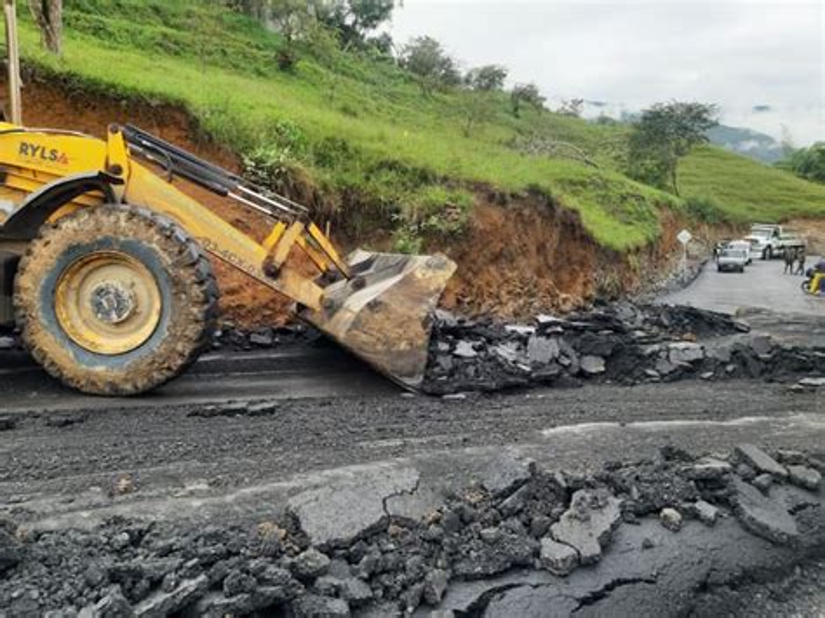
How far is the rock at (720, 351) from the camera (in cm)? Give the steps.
Edge pixels: (705, 353), (731, 353)
Real size ≈ 29.2 cm
Apparent size = 731 - 705 = 26 px
Focal length ≈ 730 px
Distance = focal length * real size / apparent size = 730 * 29.2 / 26 = 819.8 cm
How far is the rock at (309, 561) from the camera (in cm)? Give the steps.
Edge pixels: (288, 564), (330, 564)
Real size ≈ 19.1 cm
Apparent size = 330 - 288 = 42 px
Distance = focal length * real size / apparent size = 730 * 19.1 / 42 = 332.0 cm
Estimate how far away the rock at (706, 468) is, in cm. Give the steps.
Edge pixels: (681, 469), (732, 467)
Real size ≈ 33.0 cm
Apparent size = sqrt((732 - 681)^2 + (469 - 467)^2) = 51 px
Distance = focal length * real size / apparent size = 730 * 33.0 / 51 = 472.4 cm
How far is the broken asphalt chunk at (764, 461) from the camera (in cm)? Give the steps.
Edge pixels: (736, 446), (786, 477)
Real size ≈ 40.9 cm
Apparent size = sqrt((786 - 736)^2 + (477 - 446)^2) = 59 px
Distance = focal length * real size / apparent size = 730 * 40.9 / 59 = 506.1 cm
